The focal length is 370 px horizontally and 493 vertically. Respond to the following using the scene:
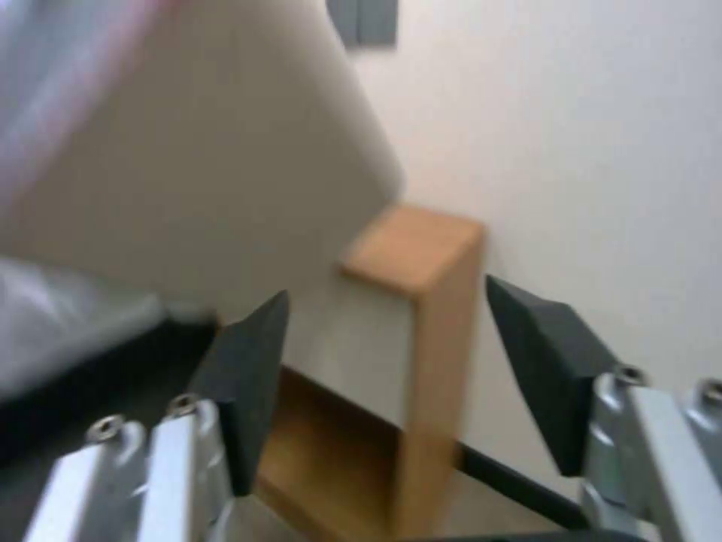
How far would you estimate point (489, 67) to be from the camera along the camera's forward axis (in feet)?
2.179

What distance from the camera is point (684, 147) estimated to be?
0.550 m

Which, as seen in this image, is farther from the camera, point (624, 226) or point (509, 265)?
point (509, 265)

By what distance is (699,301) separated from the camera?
0.574 m

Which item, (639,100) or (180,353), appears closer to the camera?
(639,100)

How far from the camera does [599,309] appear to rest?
2.120ft

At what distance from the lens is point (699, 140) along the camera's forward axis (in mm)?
540

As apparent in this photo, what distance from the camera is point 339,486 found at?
706 millimetres

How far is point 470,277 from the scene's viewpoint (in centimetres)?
64.3

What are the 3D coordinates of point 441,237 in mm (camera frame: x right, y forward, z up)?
(134, 621, 44)

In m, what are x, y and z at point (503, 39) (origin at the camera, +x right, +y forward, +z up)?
(0.251, 0.645, 0.309)

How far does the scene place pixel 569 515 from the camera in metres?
0.733

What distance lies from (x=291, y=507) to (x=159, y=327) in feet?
1.143

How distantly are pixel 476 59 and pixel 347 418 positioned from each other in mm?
623

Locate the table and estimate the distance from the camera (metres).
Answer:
(428,249), 0.575 metres

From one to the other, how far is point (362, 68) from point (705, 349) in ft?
2.371

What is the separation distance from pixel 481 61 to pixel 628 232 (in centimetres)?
33.6

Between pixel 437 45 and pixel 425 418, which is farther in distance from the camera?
pixel 437 45
